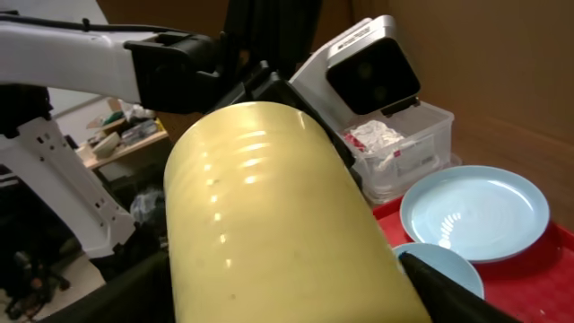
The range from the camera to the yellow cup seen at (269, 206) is 75 mm.
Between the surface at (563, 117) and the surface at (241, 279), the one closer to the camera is the surface at (241, 279).
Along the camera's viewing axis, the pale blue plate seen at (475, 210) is 438 mm out.
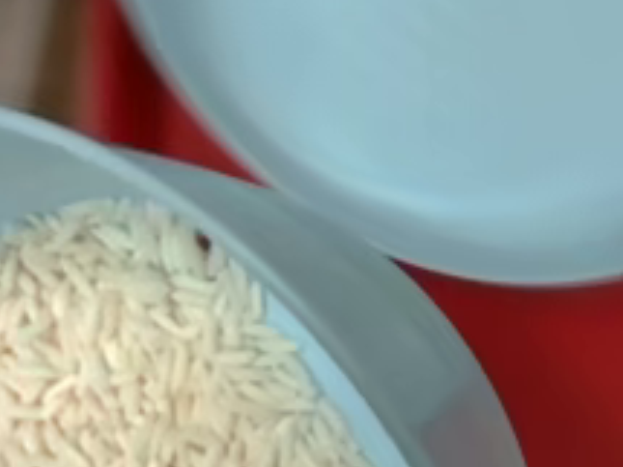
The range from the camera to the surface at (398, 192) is 216 mm.
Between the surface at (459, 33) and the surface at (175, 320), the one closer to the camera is the surface at (175, 320).
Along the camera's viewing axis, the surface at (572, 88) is 222 mm out.
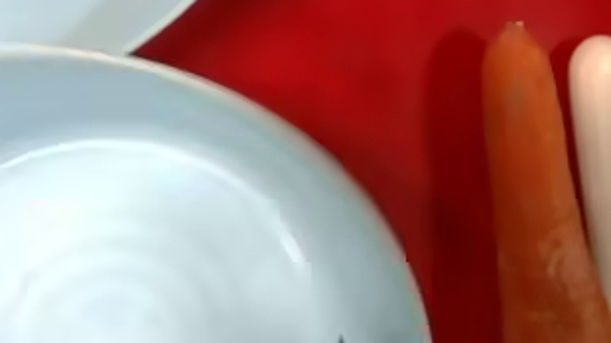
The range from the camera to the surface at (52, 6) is 139 mm.
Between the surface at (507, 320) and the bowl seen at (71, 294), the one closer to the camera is the bowl seen at (71, 294).
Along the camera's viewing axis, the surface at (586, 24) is 177 mm out.
